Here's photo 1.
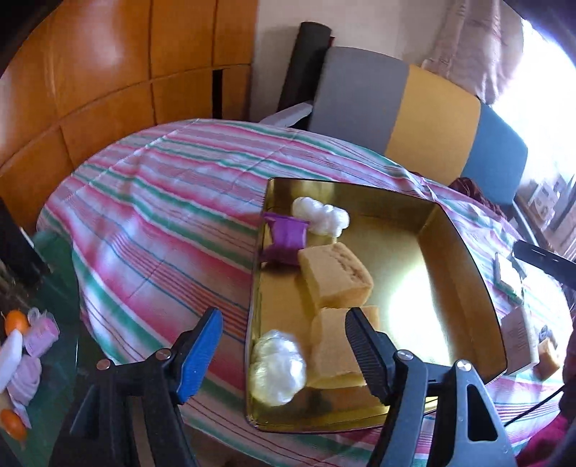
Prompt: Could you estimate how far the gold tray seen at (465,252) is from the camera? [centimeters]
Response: Roughly 22.9 cm

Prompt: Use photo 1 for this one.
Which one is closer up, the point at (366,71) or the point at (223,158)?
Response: The point at (223,158)

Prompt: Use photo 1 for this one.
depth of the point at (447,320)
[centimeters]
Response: Roughly 21.4 cm

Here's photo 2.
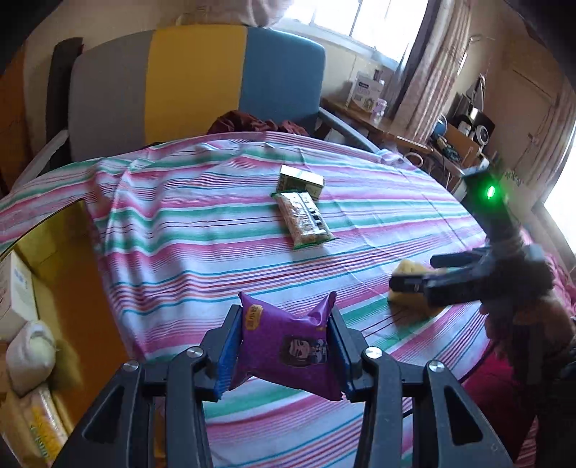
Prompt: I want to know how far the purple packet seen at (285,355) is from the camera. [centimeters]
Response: Roughly 9.1 cm

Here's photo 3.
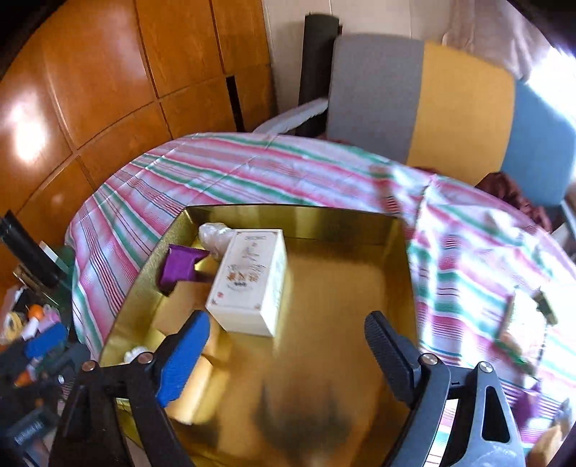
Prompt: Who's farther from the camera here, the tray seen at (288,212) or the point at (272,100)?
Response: The point at (272,100)

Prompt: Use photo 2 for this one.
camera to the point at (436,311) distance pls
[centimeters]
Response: Roughly 23.1 cm

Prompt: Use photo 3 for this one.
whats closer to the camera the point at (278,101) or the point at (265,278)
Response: The point at (265,278)

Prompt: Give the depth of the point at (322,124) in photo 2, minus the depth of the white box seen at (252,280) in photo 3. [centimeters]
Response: 100.1 cm

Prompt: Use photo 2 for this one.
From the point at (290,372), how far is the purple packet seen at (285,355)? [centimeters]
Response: Roughly 0.9 cm

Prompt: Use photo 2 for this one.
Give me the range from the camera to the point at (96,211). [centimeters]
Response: Roughly 23.0 cm

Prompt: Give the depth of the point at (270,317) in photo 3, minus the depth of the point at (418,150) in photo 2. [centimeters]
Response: -77.8 cm

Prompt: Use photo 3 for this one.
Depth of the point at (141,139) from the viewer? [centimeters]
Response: Roughly 66.0 cm

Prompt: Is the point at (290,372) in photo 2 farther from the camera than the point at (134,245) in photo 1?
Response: No

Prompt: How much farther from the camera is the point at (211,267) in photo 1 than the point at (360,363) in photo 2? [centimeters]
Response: 17.3 cm

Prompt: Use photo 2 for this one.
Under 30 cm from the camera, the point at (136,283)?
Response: Yes

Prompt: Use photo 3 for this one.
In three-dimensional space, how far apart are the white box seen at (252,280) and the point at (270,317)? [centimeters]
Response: Roughly 3.7 cm

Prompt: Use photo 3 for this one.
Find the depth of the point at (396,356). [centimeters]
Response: Roughly 7.5 cm

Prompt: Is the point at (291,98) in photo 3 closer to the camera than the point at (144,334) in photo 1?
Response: No

